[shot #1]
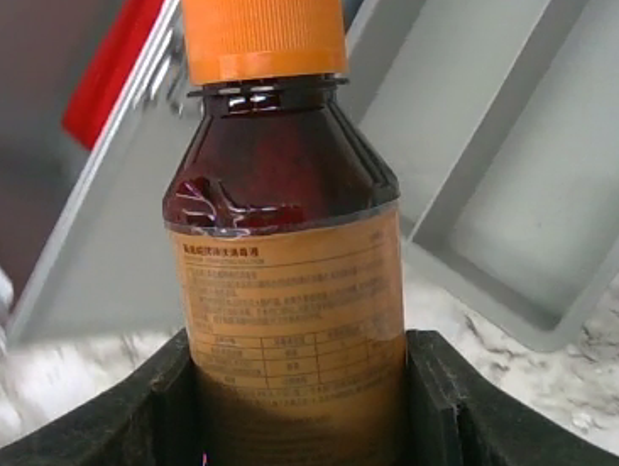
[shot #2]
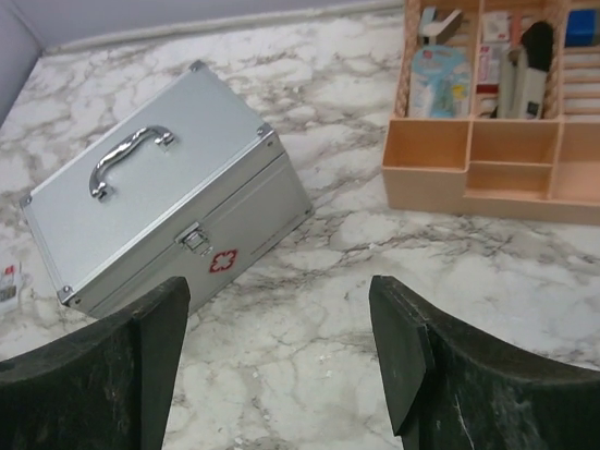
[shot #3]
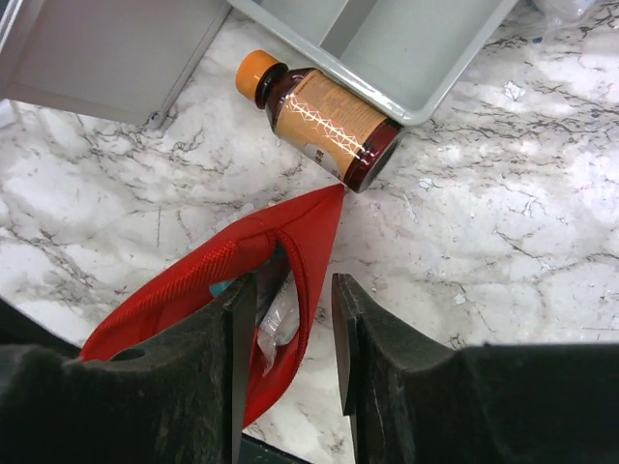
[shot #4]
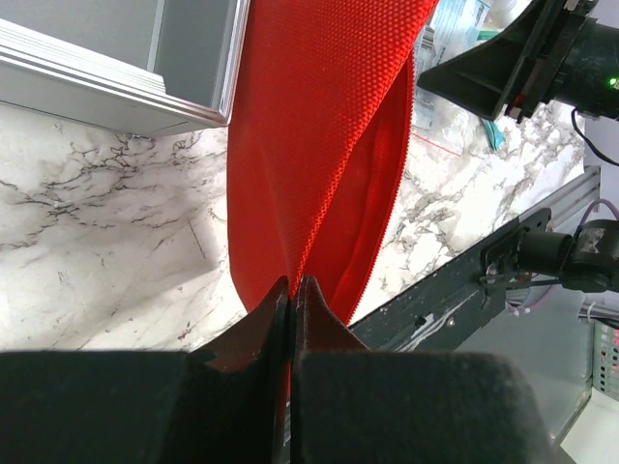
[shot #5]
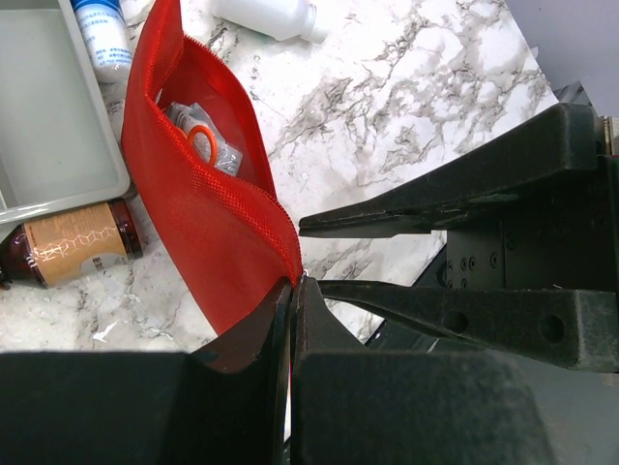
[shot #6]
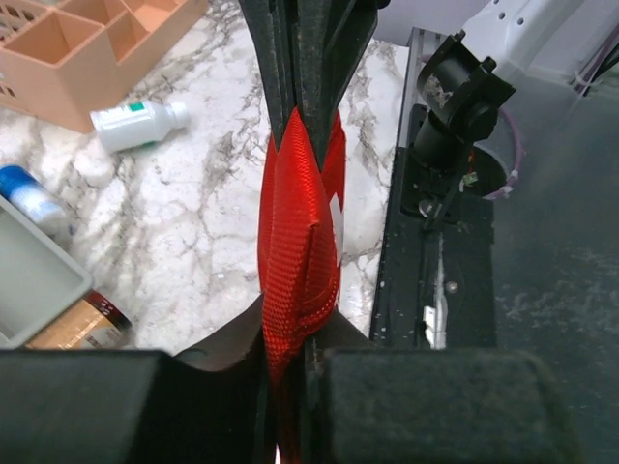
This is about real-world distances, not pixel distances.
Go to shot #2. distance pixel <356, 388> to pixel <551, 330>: 20 cm
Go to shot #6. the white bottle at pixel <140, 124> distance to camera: 41 cm
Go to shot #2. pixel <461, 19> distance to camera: 58 cm
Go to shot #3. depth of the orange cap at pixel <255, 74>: 21 cm
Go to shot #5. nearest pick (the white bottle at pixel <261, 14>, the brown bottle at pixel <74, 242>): The brown bottle
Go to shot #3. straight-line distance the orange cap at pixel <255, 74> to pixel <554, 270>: 20 cm
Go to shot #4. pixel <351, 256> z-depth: 17 cm
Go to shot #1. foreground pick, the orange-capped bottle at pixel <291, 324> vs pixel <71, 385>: The orange-capped bottle at pixel <291, 324>
